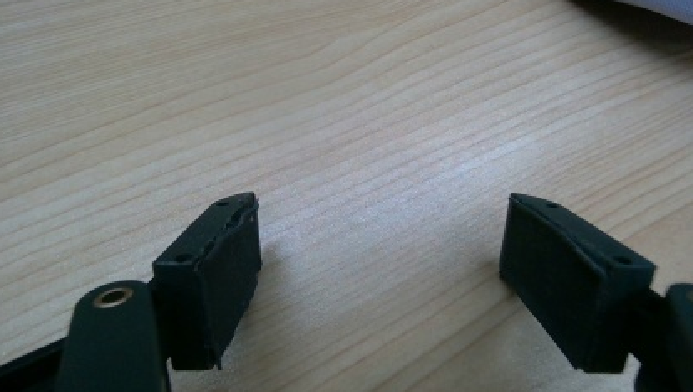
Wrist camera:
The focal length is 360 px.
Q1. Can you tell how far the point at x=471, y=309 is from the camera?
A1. 99 millimeters

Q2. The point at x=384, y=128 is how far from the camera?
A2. 129 millimeters

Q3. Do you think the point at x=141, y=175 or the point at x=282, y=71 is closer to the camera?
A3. The point at x=141, y=175

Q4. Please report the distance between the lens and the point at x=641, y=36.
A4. 154 millimeters

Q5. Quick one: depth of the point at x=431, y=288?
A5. 101 millimeters

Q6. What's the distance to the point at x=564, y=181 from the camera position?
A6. 118 millimeters

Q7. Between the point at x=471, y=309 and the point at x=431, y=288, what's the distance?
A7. 12 millimeters

